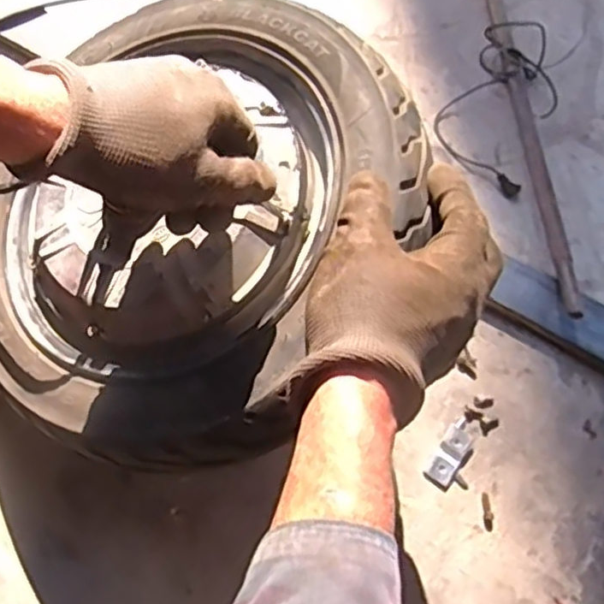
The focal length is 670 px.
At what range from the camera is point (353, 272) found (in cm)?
35.7

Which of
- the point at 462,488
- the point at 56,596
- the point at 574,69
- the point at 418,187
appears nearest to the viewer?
the point at 418,187

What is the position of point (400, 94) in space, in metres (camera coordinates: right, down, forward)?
(0.062, -0.137, 0.446)

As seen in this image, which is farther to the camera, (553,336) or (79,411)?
(553,336)

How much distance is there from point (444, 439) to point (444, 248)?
288 millimetres

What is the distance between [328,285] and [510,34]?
0.581 metres

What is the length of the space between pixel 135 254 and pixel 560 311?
40.1 cm

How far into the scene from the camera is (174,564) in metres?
0.557

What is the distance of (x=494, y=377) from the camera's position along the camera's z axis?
2.122 feet

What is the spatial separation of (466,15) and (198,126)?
25.71 inches

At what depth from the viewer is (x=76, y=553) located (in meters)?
0.540

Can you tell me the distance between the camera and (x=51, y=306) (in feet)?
1.549

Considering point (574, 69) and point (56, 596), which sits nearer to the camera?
point (56, 596)

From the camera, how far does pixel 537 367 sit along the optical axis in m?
0.658

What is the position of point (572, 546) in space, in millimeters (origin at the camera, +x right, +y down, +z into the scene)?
(215, 196, 637)

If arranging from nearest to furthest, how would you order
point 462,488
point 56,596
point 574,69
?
point 56,596, point 462,488, point 574,69

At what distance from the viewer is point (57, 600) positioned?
0.532 m

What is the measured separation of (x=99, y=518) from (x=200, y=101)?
37.5cm

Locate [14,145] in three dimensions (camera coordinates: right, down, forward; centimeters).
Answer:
(-12.7, -6.9, 27.6)

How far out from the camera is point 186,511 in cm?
56.6

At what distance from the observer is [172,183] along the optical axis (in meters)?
0.312

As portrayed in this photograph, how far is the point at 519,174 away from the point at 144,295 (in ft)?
1.526

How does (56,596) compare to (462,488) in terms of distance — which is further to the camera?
(462,488)
